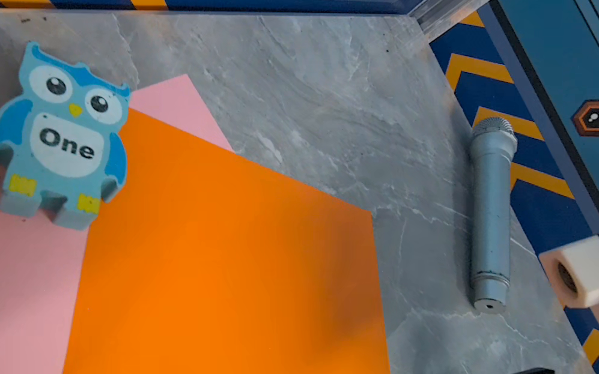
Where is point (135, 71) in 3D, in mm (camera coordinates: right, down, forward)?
(-93, -60, 219)

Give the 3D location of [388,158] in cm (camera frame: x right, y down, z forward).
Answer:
(7.7, -2.3, 38.5)

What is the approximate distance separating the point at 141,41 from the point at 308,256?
15.9 cm

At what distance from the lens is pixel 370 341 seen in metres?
0.277

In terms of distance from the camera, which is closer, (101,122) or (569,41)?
(101,122)

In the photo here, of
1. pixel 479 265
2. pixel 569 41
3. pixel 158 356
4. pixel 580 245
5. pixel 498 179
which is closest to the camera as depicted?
pixel 158 356

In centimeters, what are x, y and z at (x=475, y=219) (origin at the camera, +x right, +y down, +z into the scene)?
(17.5, 3.2, 44.1)

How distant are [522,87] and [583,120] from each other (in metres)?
0.080

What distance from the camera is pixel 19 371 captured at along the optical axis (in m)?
0.133

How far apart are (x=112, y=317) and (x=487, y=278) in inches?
13.35

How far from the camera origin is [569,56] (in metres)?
0.569

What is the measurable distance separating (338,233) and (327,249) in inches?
0.79

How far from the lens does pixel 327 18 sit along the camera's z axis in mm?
404

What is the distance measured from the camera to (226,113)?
0.847 ft

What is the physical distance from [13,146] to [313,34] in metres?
0.281

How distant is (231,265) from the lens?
217 millimetres

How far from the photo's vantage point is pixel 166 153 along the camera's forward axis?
213 mm

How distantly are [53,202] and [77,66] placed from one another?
0.200ft

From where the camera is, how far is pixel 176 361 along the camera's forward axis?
0.176 m

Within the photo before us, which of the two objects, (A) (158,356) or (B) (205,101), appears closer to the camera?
(A) (158,356)

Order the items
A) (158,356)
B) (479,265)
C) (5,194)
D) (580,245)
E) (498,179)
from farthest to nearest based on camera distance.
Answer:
(498,179), (479,265), (580,245), (158,356), (5,194)

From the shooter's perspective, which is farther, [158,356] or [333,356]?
[333,356]

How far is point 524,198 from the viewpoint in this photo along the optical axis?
636 millimetres
